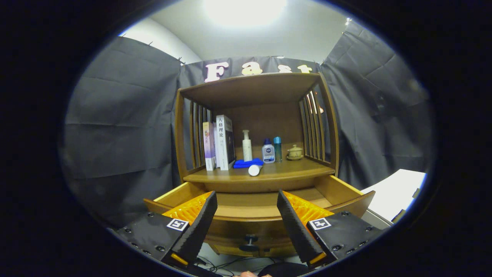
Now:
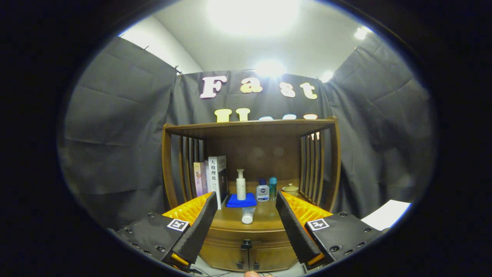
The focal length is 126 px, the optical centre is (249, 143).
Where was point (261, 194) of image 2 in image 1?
[267, 155]
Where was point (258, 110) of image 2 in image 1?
hidden
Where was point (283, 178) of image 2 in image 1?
[287, 141]
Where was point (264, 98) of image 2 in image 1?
hidden
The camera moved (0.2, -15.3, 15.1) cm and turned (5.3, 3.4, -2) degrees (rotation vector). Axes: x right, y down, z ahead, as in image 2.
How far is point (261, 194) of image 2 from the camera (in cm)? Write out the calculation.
In image 1: (267, 155)
Lens distortion: too large to triangulate
Estimated depth: about 56.4 cm
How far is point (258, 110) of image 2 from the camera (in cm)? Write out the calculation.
In image 1: hidden, so can't triangulate
Estimated depth: about 80.2 cm
